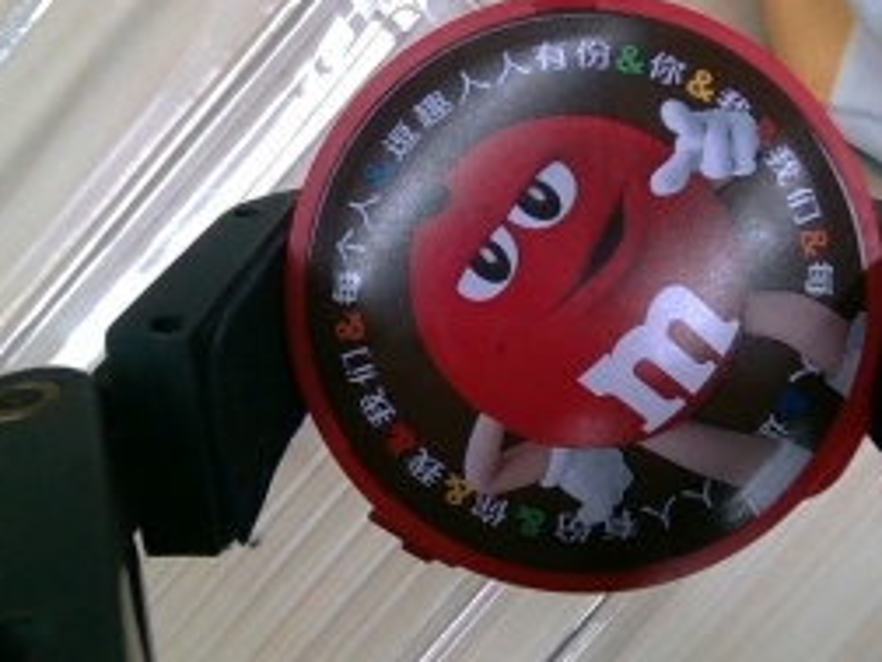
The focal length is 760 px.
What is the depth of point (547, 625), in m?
0.209
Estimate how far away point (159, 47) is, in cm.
22.0
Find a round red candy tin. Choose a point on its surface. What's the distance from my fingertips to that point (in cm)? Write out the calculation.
Where the fingertips would meet: at (589, 255), depth ≈ 11.2 cm
Round red candy tin: at (586, 281), depth ≈ 8.0 cm
Ahead = object depth - fingertip depth = 8.0 - 11.2 = -3.2 cm
Right of the fingertips ≈ -0.3 cm
Down from the fingertips ≈ 0.2 cm
Straight-line distance = √(ahead² + right² + down²) = √((-3.2)² + (-0.3)² + 0.2²) = 3.2 cm
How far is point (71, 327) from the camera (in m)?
0.219
